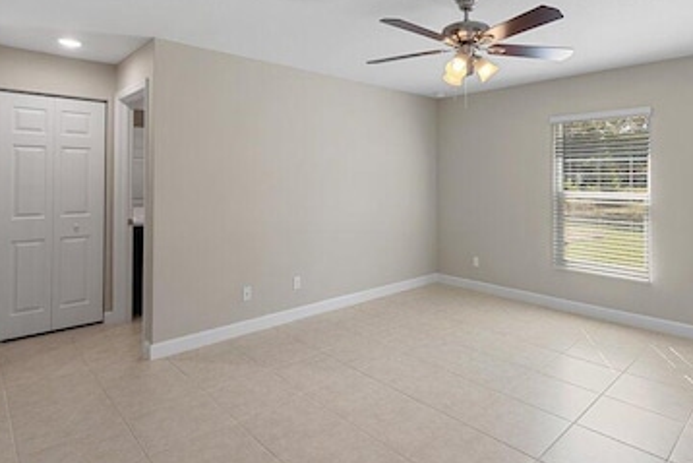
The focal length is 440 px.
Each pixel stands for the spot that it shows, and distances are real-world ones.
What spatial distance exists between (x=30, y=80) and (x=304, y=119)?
2.37 metres

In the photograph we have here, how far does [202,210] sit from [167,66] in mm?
1181

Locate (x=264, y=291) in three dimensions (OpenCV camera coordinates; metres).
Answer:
(-0.75, 0.54, 4.31)

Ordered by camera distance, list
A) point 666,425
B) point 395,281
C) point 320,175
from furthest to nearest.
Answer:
point 395,281 > point 320,175 > point 666,425

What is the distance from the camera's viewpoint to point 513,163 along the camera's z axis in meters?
4.88

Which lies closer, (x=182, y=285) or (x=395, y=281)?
(x=182, y=285)

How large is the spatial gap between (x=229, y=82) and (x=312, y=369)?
2.51 metres

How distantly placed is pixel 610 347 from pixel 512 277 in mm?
1574

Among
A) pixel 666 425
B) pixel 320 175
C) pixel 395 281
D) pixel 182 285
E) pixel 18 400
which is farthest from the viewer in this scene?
pixel 395 281

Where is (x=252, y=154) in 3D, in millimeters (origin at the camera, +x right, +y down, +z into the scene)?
(-834, -735, 4093)

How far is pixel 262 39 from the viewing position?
11.4 ft

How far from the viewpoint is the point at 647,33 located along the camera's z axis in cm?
301

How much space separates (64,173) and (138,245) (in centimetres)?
100

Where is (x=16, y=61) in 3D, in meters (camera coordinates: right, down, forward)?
(-2.79, -1.48, 3.93)

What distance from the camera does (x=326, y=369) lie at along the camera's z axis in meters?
3.37

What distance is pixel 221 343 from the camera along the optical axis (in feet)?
12.9

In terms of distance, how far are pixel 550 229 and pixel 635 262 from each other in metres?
0.87

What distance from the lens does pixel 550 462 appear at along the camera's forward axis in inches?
86.3

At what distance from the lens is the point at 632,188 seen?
398 cm

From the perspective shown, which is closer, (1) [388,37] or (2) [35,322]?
(1) [388,37]

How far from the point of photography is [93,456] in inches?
96.3

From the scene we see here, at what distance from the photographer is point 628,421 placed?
2512 mm

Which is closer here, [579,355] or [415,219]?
[579,355]
